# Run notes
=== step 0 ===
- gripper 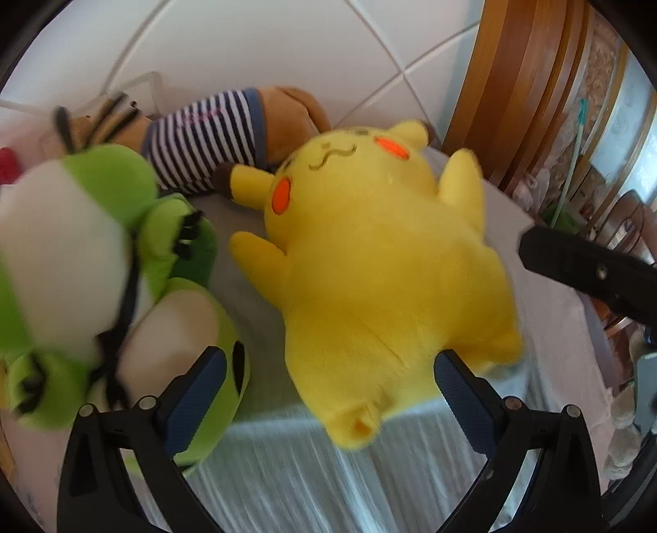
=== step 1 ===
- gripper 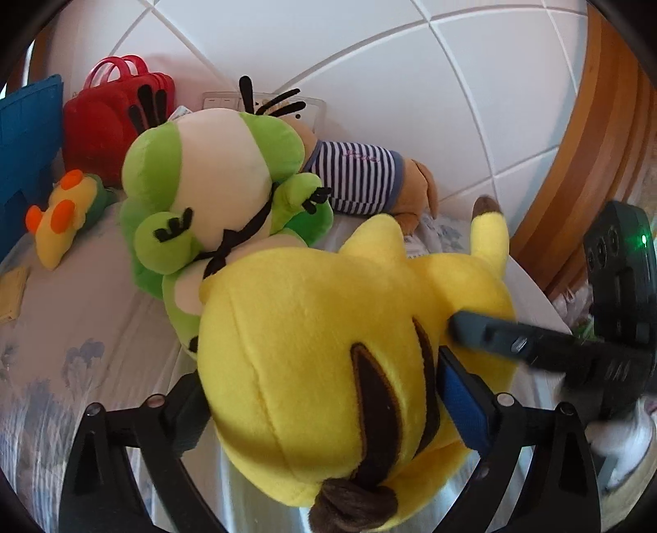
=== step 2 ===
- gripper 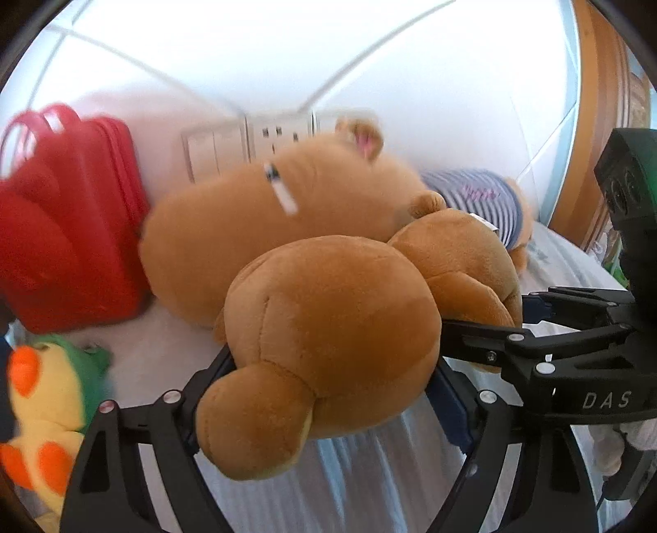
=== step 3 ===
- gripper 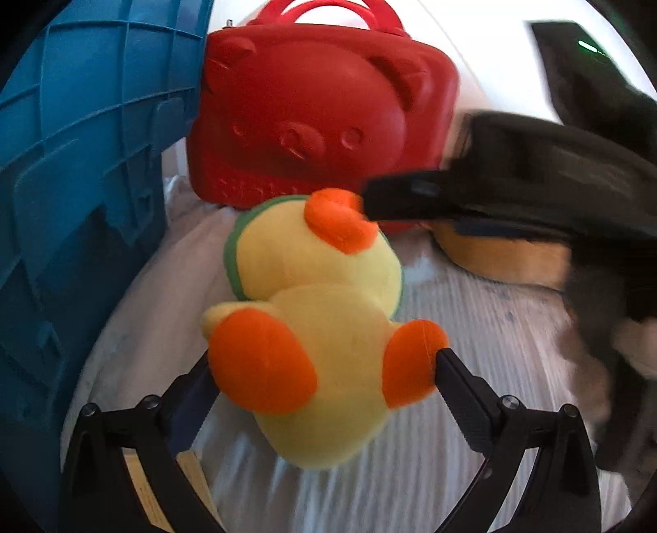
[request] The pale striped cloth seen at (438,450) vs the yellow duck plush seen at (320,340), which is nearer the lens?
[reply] yellow duck plush
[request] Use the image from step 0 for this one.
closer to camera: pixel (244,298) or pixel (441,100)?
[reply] pixel (244,298)
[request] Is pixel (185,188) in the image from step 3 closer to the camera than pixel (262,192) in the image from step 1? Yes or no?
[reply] no
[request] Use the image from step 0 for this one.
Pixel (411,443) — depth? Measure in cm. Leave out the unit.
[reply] 15.6
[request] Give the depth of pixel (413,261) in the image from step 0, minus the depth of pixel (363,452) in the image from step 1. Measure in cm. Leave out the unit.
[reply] 4.9
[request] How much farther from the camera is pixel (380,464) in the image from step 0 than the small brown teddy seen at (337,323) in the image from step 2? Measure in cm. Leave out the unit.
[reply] 6.9
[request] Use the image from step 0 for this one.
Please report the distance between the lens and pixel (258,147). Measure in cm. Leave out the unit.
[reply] 25.8
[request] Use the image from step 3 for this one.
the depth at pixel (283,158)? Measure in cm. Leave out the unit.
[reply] 22.9
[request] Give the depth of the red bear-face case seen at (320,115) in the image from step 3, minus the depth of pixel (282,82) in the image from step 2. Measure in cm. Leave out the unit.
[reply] -4.9
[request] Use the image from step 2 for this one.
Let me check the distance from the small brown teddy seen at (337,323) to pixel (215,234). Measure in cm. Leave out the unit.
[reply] 14.2
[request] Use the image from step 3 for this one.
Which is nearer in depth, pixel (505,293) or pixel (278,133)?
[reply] pixel (278,133)
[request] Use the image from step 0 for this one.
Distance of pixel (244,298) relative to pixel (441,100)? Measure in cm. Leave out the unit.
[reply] 61.7
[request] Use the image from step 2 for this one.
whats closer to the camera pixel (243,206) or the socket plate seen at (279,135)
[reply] pixel (243,206)
